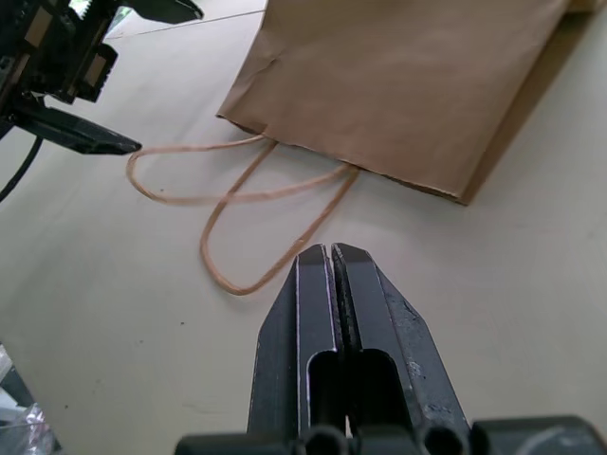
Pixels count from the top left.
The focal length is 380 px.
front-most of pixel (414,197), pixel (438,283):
Pixel (438,283).
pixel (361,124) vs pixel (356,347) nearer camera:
Pixel (356,347).
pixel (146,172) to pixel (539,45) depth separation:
15.0 cm.
